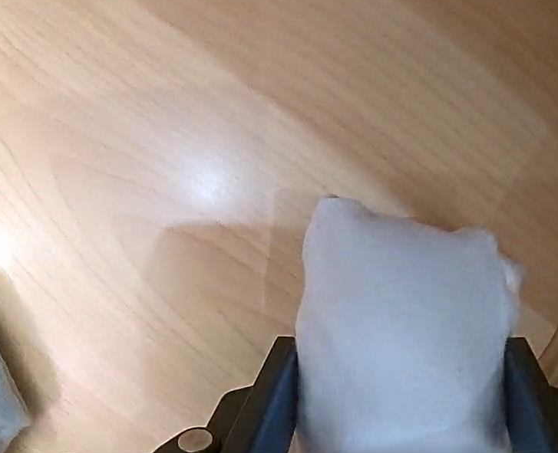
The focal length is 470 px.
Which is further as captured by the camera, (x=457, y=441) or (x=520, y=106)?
(x=520, y=106)

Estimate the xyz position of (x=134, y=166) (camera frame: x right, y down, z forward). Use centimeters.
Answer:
(-5.2, -2.1, 16.2)

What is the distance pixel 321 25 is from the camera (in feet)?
0.539

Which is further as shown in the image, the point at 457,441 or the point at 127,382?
the point at 127,382

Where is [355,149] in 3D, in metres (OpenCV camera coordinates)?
(0.027, -0.027, 0.163)

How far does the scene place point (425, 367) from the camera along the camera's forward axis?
84mm

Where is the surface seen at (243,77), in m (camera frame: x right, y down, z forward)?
(-0.014, -0.053, 0.165)

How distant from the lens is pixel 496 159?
0.162 metres

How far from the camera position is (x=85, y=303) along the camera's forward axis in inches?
6.25

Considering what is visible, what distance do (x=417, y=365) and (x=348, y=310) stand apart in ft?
0.056

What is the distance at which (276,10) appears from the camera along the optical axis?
165 mm

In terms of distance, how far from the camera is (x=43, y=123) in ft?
0.529

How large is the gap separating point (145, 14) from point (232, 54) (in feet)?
0.131

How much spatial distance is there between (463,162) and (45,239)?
157 mm

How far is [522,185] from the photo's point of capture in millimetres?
162

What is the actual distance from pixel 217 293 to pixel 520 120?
0.130 m

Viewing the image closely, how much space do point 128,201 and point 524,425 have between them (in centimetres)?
13.9

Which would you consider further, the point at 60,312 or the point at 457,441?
the point at 60,312

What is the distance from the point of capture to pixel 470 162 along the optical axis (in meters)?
0.163

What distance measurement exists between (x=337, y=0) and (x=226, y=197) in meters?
0.084

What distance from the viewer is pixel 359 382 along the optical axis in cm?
8.6
